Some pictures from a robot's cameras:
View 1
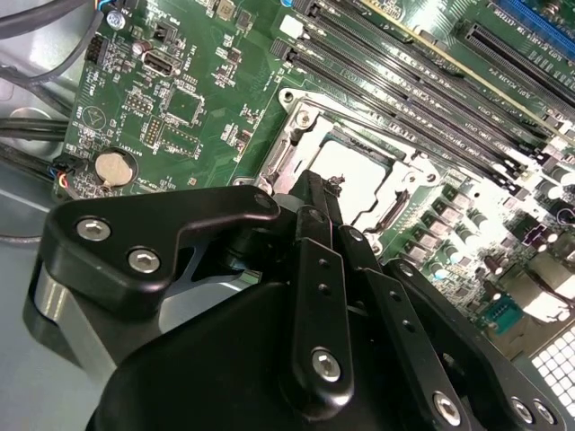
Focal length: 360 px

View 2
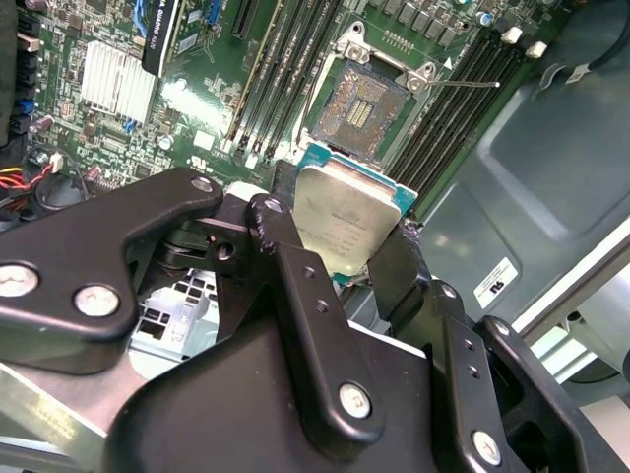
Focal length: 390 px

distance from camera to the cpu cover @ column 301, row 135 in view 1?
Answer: 18.8 centimeters
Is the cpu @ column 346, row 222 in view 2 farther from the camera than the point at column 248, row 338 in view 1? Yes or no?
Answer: Yes
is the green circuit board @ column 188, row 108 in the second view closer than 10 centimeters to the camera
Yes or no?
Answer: No
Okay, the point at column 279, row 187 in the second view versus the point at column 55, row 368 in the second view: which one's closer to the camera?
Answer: The point at column 55, row 368 in the second view
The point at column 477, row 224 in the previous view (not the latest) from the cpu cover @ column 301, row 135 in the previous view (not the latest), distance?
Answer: 12.2 centimeters
